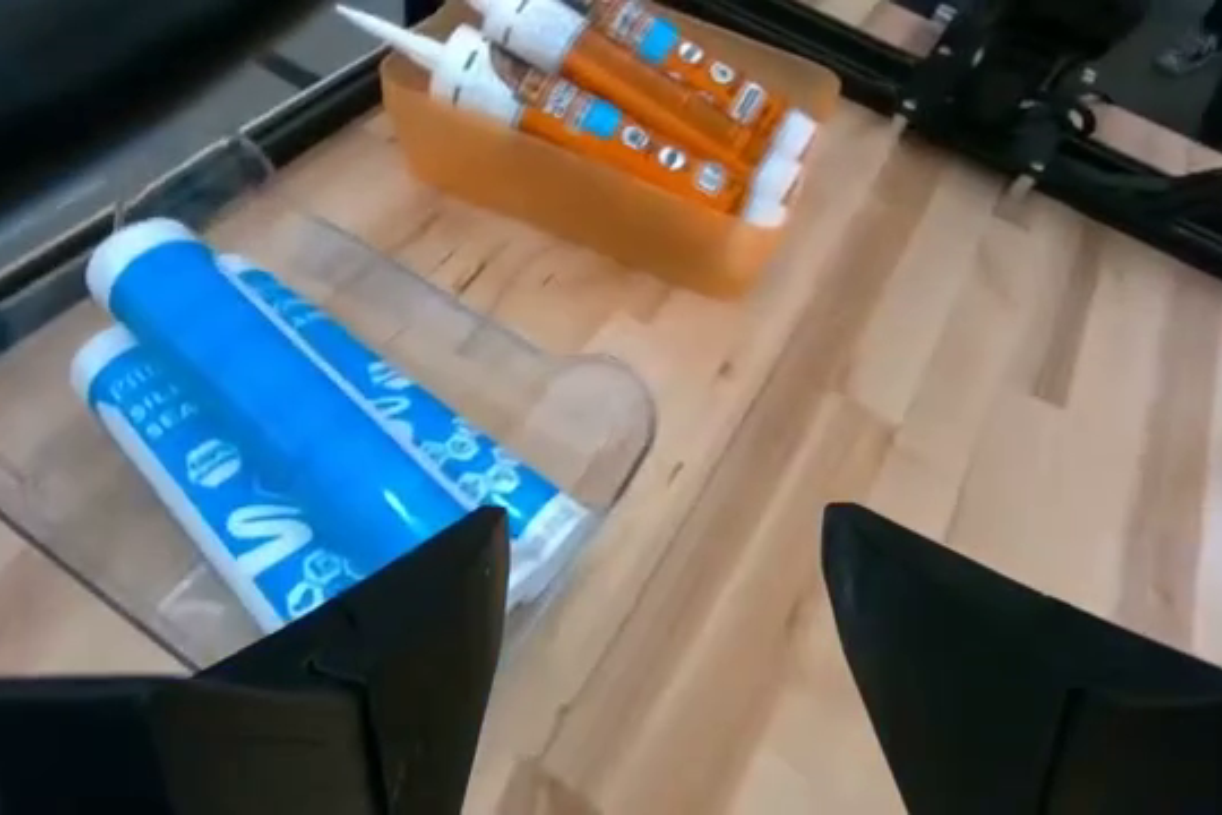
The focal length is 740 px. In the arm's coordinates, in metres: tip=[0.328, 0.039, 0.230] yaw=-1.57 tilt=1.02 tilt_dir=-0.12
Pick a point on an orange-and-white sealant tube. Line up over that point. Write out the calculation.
Orange-and-white sealant tube: at (487, 82)
Where the gripper would land: below the image
Error right in the image ≈ -0.055 m
Error up in the image ≈ 0.356 m
Image right, in the arm's axes = (cos(yaw), sin(yaw)) = (cos(-1.57), sin(-1.57)) = (0.001, -1.000)
Image up, in the arm's axes = (-sin(yaw), cos(yaw)) = (1.000, 0.001)
Move = error right × image right + error up × image up = -0.055 × (0.001, -1.000) + 0.356 × (1.000, 0.001) = (0.356, 0.055) m
New position = tip + move = (0.328, 0.039) + (0.356, 0.055) = (0.684, 0.094) m
Length of the move = √(0.356² + 0.055²) = 0.360 m
Already lined up (within 0.02 m)? 0.360 ≥ 0.02, so no
